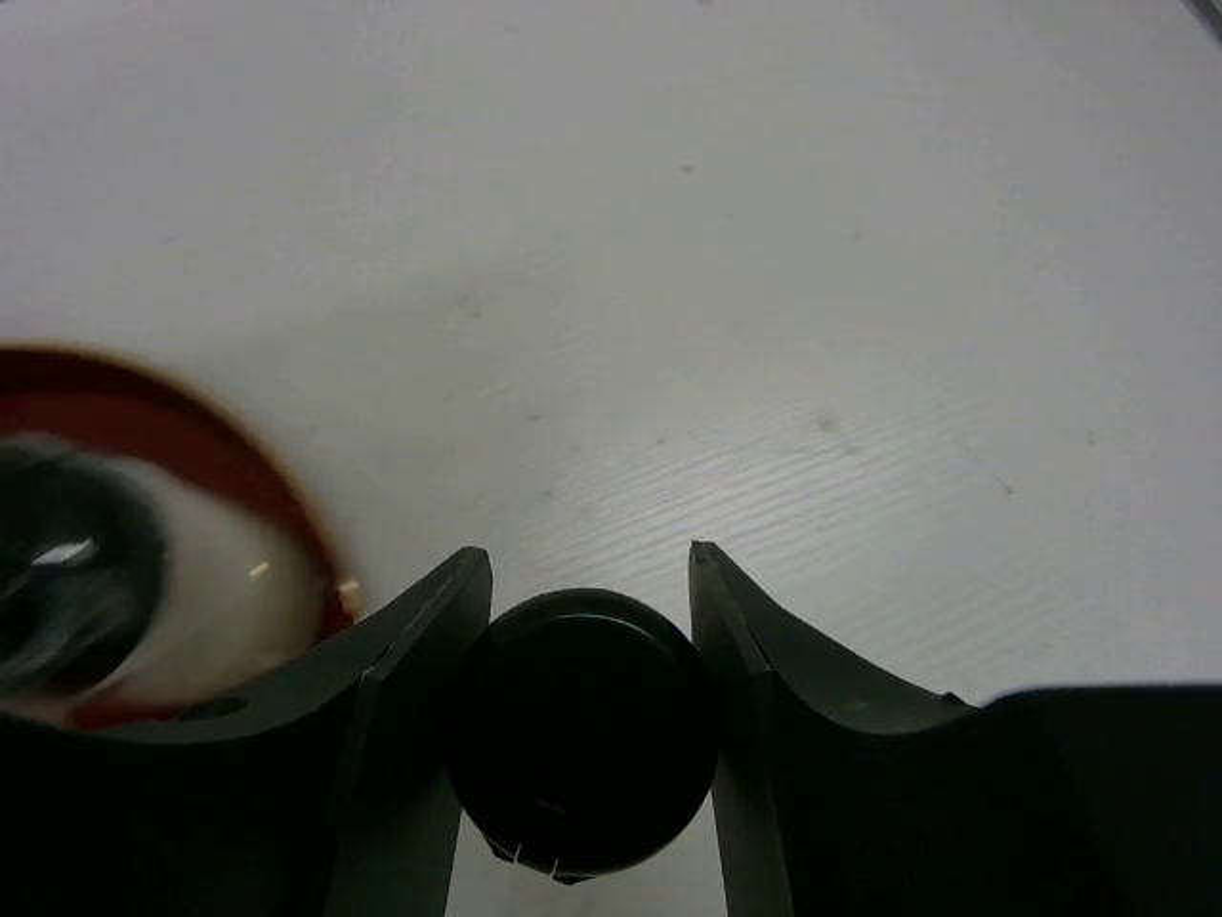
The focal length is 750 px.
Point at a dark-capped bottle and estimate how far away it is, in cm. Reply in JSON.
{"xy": [583, 736], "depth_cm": 10.0}
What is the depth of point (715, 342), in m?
0.285
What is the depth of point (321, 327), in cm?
29.3
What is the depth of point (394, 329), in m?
0.292
